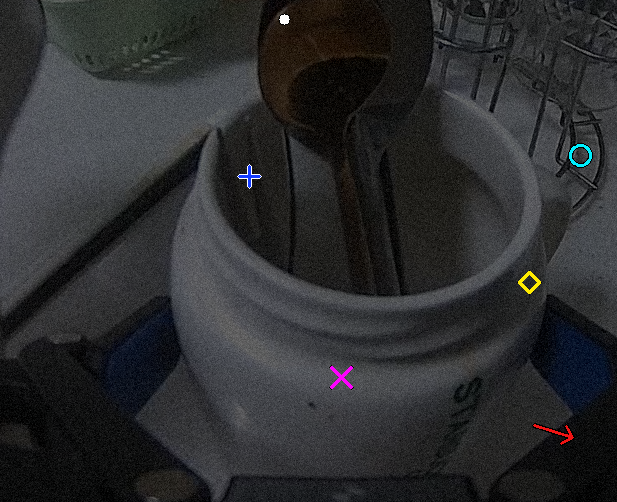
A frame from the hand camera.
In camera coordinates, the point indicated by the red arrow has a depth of seven centimetres.
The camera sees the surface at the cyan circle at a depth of thirty-one centimetres.
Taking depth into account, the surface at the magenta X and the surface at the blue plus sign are four centimetres apart.
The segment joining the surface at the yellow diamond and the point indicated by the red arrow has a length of four centimetres.
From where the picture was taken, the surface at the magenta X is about nine centimetres away.
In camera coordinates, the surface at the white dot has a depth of ten centimetres.
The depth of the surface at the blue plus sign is eleven centimetres.
